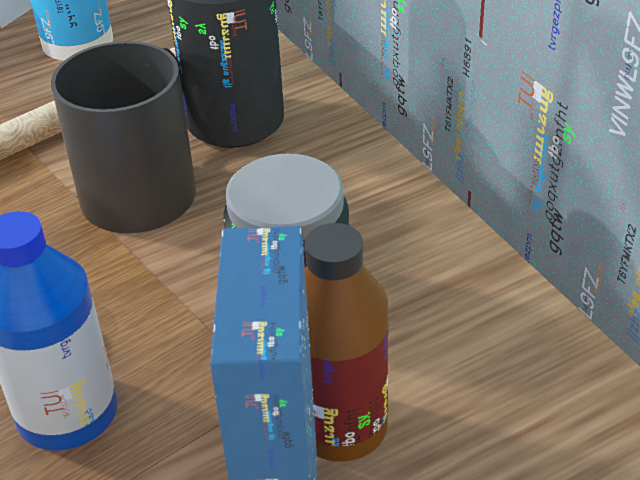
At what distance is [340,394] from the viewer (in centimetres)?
60.0

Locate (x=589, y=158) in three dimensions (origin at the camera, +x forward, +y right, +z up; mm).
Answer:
(821, 203, 61)

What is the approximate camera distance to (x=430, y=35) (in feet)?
3.156

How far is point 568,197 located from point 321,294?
36.1 centimetres

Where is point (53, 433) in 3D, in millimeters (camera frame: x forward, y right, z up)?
(643, -157, -114)

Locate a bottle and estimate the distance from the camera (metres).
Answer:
(346, 344), 0.574 metres

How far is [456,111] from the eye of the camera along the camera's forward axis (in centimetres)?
97.0

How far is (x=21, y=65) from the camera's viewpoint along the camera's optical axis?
97.5cm

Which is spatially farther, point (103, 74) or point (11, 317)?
point (103, 74)

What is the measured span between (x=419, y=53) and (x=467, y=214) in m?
0.243

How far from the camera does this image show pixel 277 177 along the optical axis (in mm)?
690

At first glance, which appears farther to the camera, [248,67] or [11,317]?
[248,67]

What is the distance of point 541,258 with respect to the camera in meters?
0.933

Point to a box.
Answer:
(263,356)

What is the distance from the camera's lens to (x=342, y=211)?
688 millimetres

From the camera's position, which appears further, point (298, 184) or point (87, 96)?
point (87, 96)

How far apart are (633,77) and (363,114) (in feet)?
0.775

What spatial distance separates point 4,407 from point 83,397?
76mm

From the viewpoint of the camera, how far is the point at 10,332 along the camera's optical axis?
585 mm
